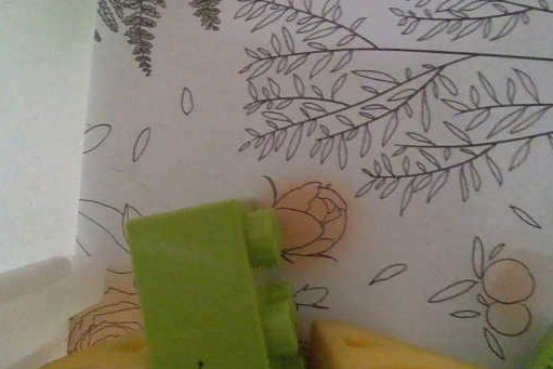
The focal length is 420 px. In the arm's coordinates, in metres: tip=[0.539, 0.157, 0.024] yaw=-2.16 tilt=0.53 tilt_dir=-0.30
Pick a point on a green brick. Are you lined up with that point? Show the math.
Green brick: at (203, 323)
Where the gripper would land: (244, 342)
Gap right in the picture ~ -0.002 m
Gap up in the picture ~ 0.011 m
Picture right, in the arm's axes = (cos(yaw), sin(yaw)) = (cos(-2.16), sin(-2.16)) = (-0.556, -0.831)
Picture up, in the arm's axes = (-sin(yaw), cos(yaw)) = (0.831, -0.556)
Move = gap right * picture right + gap up * picture up = -0.002 * (-0.556, -0.831) + 0.011 * (0.831, -0.556) = (0.010, -0.004) m
Goal = tip + move = (0.539, 0.157) + (0.010, -0.004) = (0.549, 0.153) m
Length of the move = sqrt(0.010**2 + (-0.004)**2) = 0.011 m
Lined up (within 0.02 m)? 0.011 < 0.02, so yes
